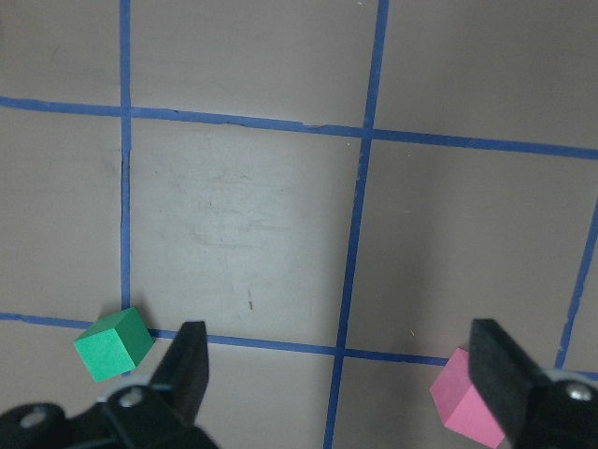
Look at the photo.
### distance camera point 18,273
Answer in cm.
47.3

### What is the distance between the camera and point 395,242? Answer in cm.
44.9

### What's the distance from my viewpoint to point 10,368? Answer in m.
0.502

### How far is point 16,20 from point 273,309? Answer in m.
0.377

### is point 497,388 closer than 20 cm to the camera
Yes

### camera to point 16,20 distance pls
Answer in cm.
41.1

